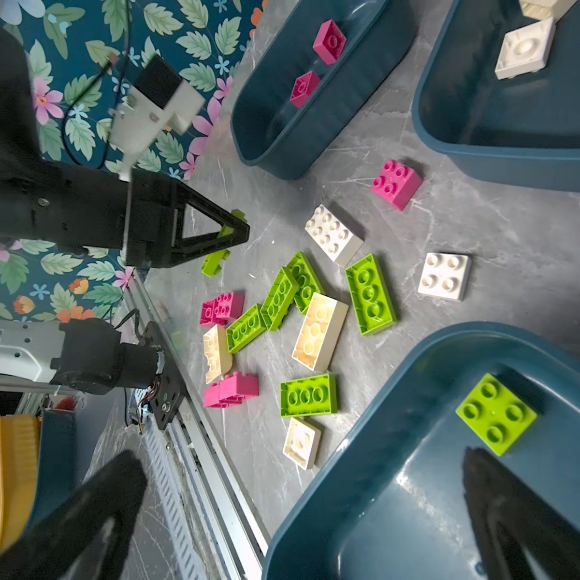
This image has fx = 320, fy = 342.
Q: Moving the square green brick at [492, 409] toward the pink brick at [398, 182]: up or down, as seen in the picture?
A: Up
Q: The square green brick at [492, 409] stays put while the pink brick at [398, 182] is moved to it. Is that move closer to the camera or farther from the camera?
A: Closer
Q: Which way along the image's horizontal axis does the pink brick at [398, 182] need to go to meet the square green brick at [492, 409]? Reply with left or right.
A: Right
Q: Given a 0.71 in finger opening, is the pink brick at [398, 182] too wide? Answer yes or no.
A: Yes
